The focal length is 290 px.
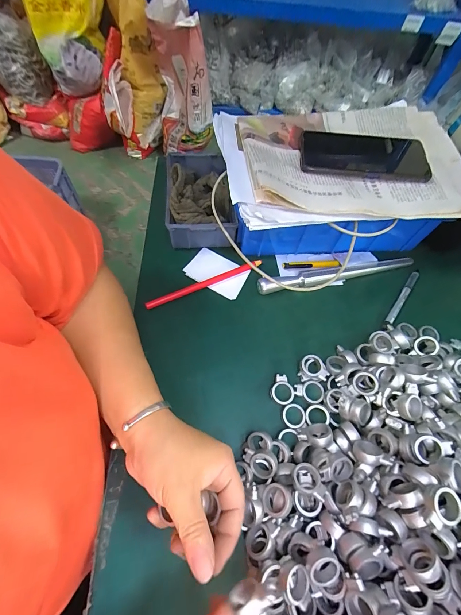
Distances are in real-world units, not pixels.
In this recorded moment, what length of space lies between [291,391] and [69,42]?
9.232 feet

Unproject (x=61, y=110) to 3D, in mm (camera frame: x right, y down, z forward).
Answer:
(-1170, -1361, 1980)

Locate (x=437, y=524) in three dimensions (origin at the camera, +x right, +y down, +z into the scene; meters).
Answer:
(0.157, 0.164, 0.217)

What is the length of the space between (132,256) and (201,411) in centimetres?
114.8

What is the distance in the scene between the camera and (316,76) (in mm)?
1432

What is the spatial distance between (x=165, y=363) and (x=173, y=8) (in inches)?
74.08

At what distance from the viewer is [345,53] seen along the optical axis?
1.35m

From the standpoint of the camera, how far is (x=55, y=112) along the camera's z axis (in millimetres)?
1978

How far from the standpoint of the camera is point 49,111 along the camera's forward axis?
1.91 metres

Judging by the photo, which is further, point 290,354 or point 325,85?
point 325,85

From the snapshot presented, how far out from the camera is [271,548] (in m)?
0.25

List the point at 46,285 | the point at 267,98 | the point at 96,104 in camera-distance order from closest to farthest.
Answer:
the point at 46,285, the point at 267,98, the point at 96,104

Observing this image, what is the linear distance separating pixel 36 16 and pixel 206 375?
9.005 feet

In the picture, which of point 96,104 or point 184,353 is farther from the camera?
point 96,104

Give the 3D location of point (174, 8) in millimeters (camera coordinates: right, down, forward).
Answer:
(-269, -1446, 1387)

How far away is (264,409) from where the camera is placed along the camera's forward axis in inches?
12.98

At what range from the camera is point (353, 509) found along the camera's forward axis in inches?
9.57

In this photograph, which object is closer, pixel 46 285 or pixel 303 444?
pixel 46 285

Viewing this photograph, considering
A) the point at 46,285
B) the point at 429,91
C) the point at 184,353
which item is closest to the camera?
the point at 46,285

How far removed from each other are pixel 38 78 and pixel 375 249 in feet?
8.31

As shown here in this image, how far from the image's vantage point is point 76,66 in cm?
196.7

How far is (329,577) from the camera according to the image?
0.773 feet

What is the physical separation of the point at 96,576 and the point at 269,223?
1.214ft
